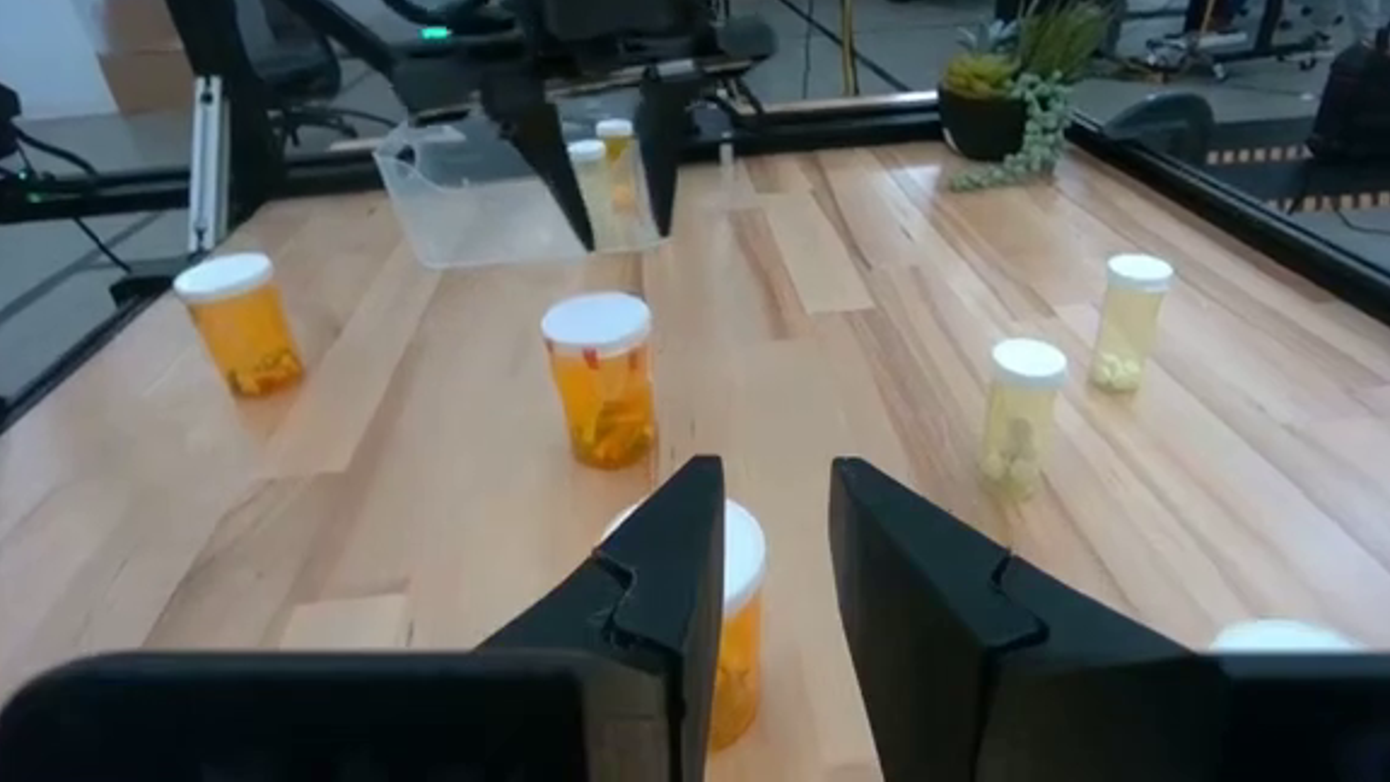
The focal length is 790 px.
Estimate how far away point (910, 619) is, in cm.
7.7
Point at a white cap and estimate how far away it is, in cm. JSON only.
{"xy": [230, 273], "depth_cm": 39.0}
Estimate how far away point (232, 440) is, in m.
0.379
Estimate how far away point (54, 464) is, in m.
0.372
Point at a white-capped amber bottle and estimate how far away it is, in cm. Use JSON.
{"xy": [1137, 271], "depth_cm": 34.5}
